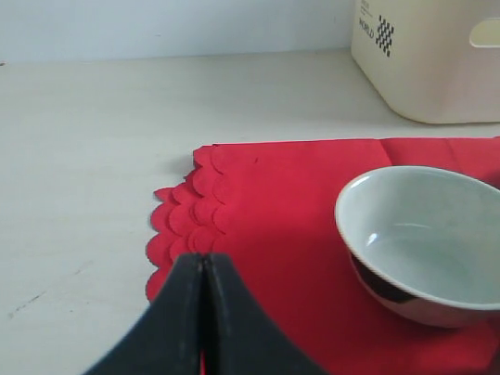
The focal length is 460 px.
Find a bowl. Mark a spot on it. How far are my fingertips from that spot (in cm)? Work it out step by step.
Where the fingertips would meet: at (207, 286), depth ≈ 12.0 cm
Bowl: at (426, 242), depth ≈ 32.6 cm
Forward = object depth - fingertip depth = 32.6 - 12.0 = 20.6 cm
Right of the fingertips ≈ 15.7 cm
Down from the fingertips ≈ 2.3 cm
Distance = √(forward² + right² + down²) = √(20.6² + 15.7² + 2.3²) = 26.0 cm
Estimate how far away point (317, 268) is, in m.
0.323
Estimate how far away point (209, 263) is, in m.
0.108
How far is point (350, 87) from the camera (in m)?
0.576
